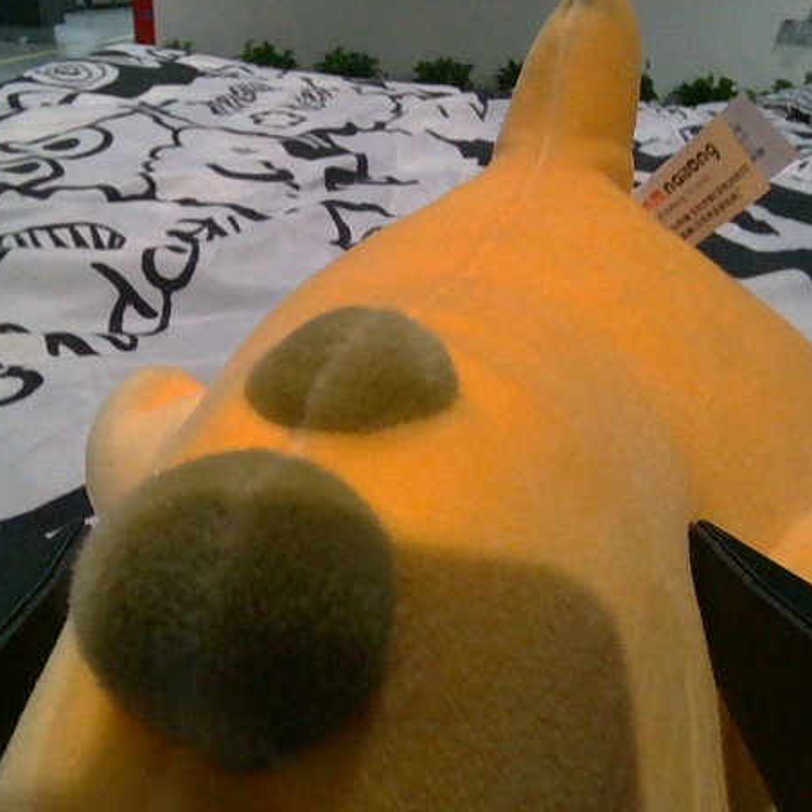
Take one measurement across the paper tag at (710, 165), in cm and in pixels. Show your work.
Actual size ≈ 2.2 cm
Endpoints: (690, 144), (747, 205)
Apparent size = √((747 - 690)² + (205 - 144)²) = 83 px
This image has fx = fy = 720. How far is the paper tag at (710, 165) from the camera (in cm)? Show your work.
Depth = focal length · actual size / apparent size = 720 · 2.2 / 83 = 19.1 cm
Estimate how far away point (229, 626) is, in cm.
6.1
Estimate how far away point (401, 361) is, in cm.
7.7
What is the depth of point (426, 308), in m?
0.107
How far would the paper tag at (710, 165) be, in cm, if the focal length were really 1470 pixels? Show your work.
Depth = focal length · actual size / apparent size = 1470 · 2.2 / 83 = 39.0 cm
